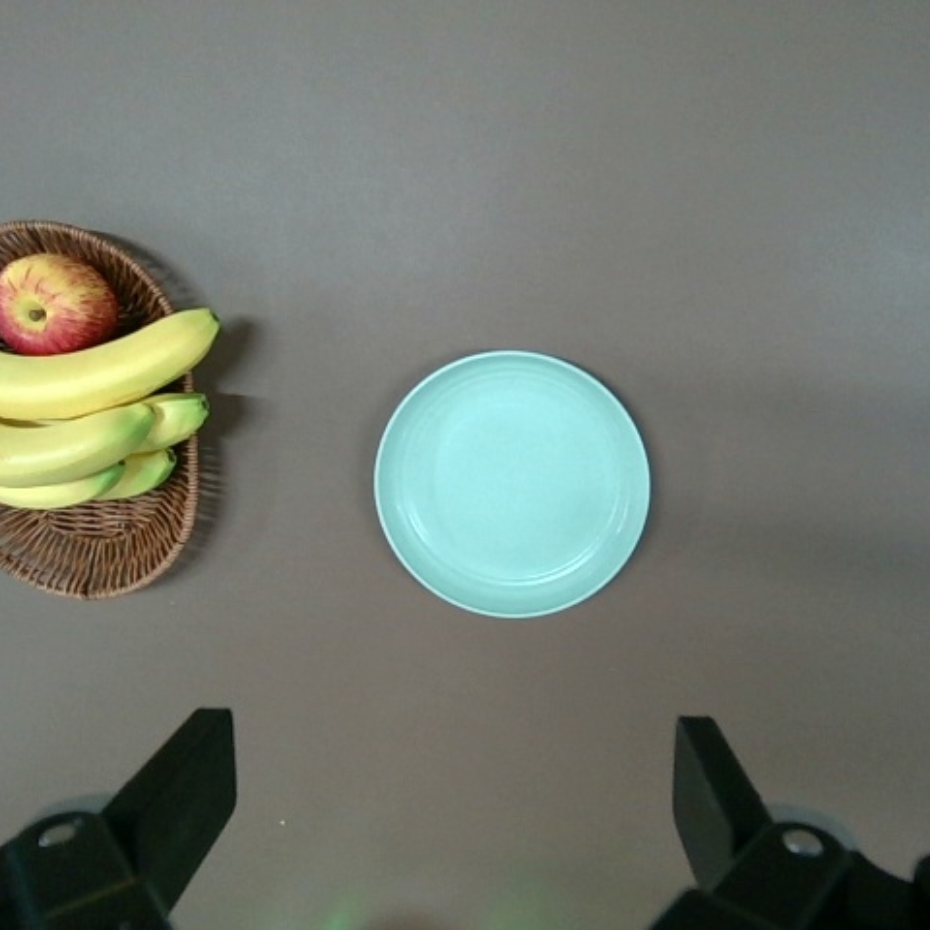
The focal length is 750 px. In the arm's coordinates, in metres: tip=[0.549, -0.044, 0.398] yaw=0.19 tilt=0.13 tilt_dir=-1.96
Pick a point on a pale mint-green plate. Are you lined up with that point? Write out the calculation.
Pale mint-green plate: pixel (510, 464)
Where the gripper would land: (528, 449)
Gap right in the picture ≈ -0.013 m
Gap up in the picture ≈ -0.012 m
Picture right, in the arm's axes = (cos(yaw), sin(yaw)) = (cos(0.19), sin(0.19)) = (0.982, 0.189)
Picture up, in the arm's axes = (-sin(yaw), cos(yaw)) = (-0.189, 0.982)
Move = gap right · picture right + gap up · picture up = -0.013 · (0.982, 0.189) + (-0.012) · (-0.189, 0.982) = (-0.010, -0.014) m
Goal = tip + move = (0.549, -0.044) + (-0.010, -0.014) = (0.539, -0.058) m
Distance to move = √((-0.010)² + (-0.014)²) = 0.017 m
Lined up (within 0.02 m)? 0.017 < 0.02, so yes
